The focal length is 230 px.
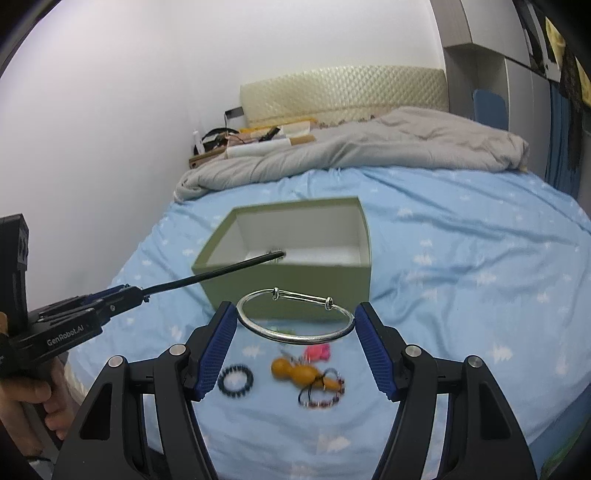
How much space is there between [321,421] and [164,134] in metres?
1.748

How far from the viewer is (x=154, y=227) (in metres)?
0.730

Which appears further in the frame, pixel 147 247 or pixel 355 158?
pixel 355 158

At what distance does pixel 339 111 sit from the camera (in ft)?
5.062

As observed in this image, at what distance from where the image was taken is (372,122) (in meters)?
1.186

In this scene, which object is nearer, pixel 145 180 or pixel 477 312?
pixel 477 312

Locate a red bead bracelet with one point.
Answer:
(321, 397)

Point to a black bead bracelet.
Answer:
(235, 380)

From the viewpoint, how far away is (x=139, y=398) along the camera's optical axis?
0.055 m

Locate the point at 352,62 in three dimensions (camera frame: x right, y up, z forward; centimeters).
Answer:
(47.3, 147.2, 133.4)

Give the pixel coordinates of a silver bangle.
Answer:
(295, 334)

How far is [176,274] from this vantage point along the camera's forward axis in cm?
46.2

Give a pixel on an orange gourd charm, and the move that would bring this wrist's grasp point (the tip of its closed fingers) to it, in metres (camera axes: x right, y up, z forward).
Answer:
[295,369], offset (0.002, -0.108, 0.110)

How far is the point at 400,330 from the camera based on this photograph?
0.272 m

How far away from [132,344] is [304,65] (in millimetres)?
2011

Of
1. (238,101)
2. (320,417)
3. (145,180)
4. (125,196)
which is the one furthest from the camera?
(238,101)

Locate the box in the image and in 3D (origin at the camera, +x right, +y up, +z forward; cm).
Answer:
(321, 279), at (3.3, -3.9, 26.6)

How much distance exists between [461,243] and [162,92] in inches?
74.62

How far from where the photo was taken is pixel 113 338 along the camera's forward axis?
335 millimetres

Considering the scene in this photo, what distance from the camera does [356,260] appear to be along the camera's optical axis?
40.3 centimetres

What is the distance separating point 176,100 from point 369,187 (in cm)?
167.6

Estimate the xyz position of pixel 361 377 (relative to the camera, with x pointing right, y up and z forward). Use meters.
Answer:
(0.083, -0.159, 0.232)
